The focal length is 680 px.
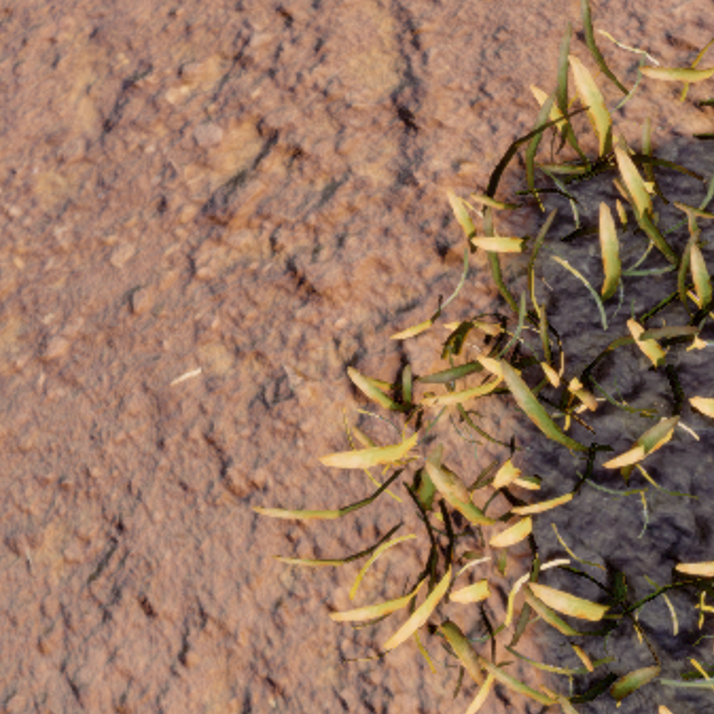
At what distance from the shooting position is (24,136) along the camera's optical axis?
4.48 meters

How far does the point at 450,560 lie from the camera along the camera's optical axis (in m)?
3.00

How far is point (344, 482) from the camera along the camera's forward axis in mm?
3478

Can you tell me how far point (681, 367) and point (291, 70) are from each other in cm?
287

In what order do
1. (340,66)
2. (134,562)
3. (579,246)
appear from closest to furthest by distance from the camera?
1. (134,562)
2. (579,246)
3. (340,66)

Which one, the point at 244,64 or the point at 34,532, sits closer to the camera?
the point at 34,532

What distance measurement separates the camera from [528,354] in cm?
357

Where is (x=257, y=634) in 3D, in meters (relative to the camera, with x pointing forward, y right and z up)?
(3.33, -0.49, -1.26)

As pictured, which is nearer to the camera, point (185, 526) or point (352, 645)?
point (352, 645)

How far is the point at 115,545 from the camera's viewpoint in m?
3.53

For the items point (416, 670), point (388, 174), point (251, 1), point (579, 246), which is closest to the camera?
point (416, 670)

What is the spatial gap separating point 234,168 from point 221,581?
7.88 ft

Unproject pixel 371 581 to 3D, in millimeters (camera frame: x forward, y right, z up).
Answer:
(3332, 35, -1001)

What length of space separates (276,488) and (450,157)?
211 cm

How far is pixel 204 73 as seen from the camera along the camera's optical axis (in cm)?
444

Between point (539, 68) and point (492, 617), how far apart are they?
300 cm

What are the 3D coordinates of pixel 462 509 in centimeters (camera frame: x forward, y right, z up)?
(292, 39, -58)

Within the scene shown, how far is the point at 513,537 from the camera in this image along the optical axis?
2.85 m

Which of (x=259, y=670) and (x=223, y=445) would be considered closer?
(x=259, y=670)

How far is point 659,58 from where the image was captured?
13.1 feet

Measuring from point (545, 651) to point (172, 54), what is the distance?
13.8 feet

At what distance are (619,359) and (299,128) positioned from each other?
2.26 metres

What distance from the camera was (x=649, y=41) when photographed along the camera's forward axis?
4.03 meters
